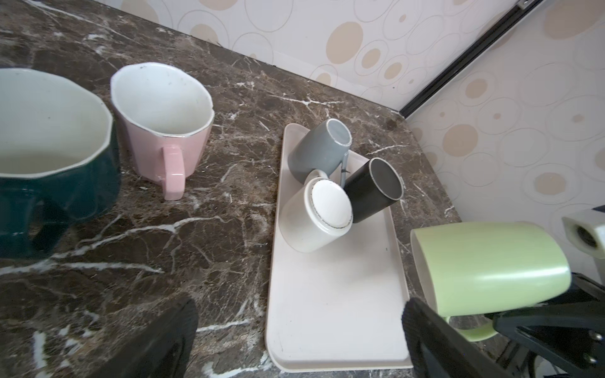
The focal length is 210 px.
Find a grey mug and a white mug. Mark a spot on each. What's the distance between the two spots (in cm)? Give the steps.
Grey mug: pixel (320, 151), depth ≈ 33.5 cm
White mug: pixel (316, 215), depth ≈ 26.3 cm
Difference in the image plane ≈ 8.8 cm
Depth difference = 33.5 - 26.3 = 7.2 cm
Straight-line distance = sqrt(difference in the image plane^2 + depth difference^2) = sqrt(8.8^2 + 7.2^2) = 11.4 cm
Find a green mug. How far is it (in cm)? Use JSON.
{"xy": [488, 266], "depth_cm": 18.5}
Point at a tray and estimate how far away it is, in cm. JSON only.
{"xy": [339, 295], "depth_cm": 32.4}
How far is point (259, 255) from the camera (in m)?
0.291
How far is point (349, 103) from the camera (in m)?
0.640
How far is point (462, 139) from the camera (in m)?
0.729
